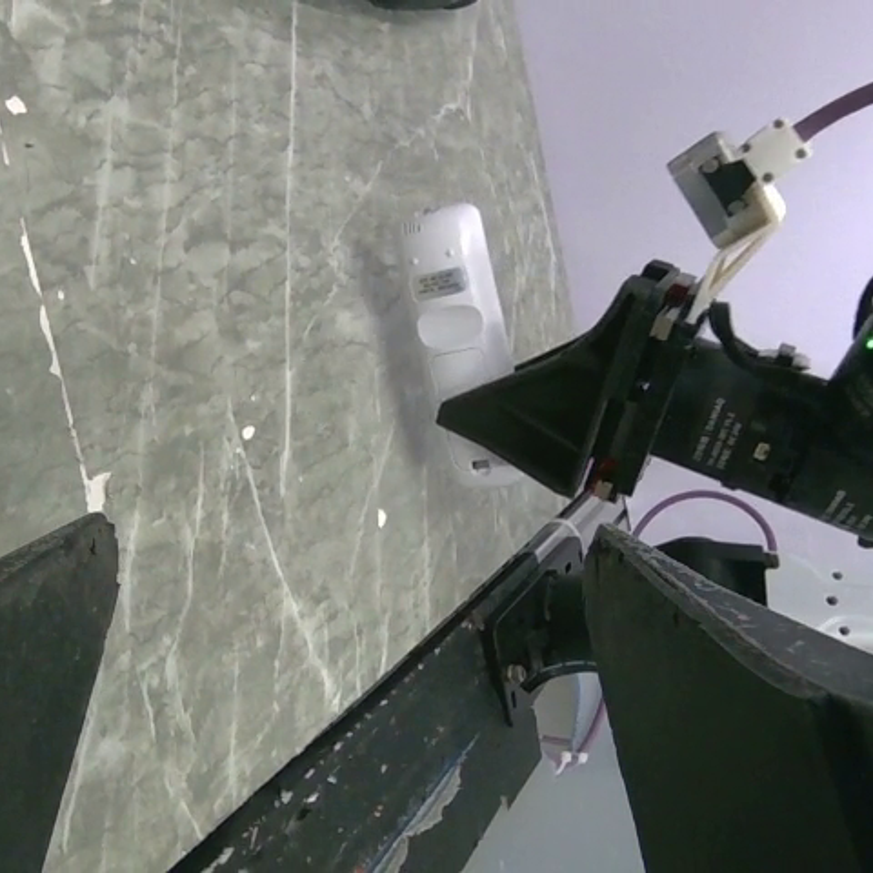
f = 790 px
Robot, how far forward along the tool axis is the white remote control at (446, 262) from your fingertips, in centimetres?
22.5
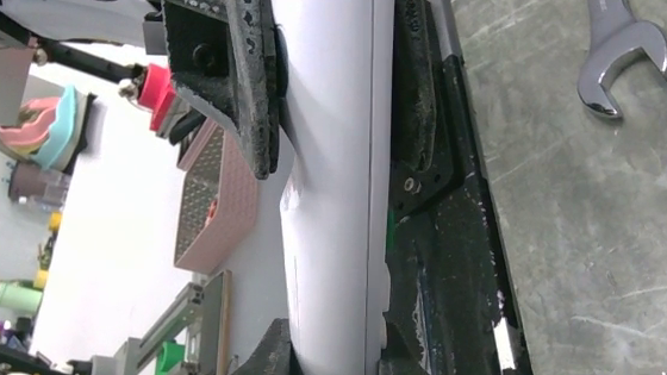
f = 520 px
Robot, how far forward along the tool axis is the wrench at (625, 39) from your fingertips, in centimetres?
17.9
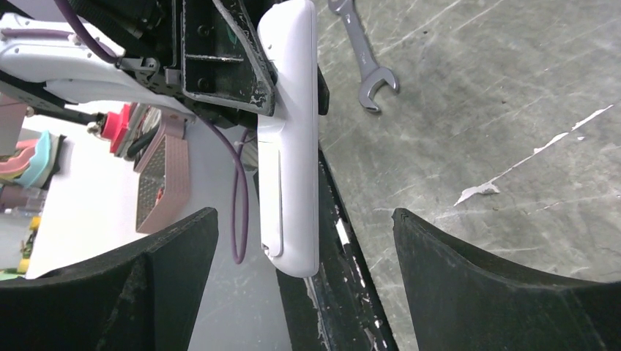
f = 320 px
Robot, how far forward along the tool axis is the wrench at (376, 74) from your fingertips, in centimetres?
22.5
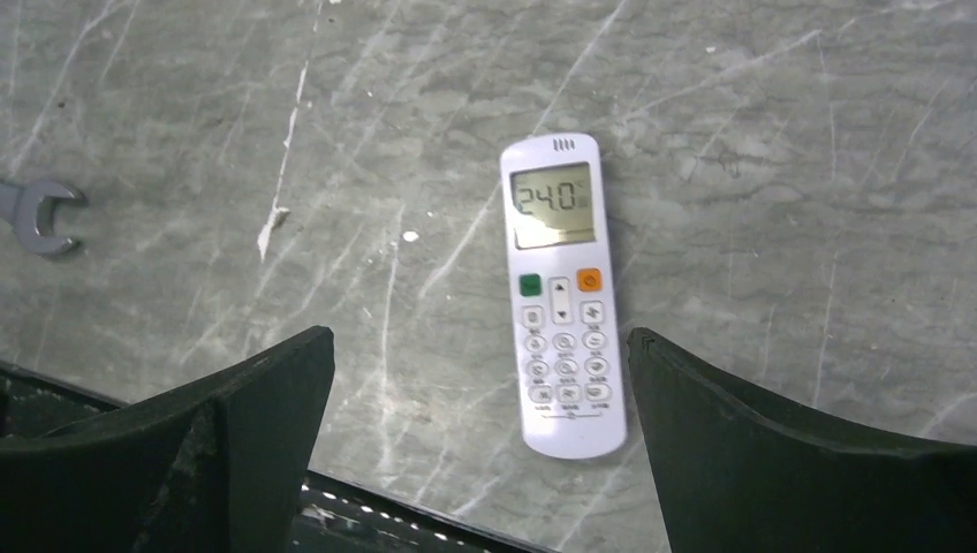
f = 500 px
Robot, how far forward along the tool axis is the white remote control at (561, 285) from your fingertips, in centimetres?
5.8
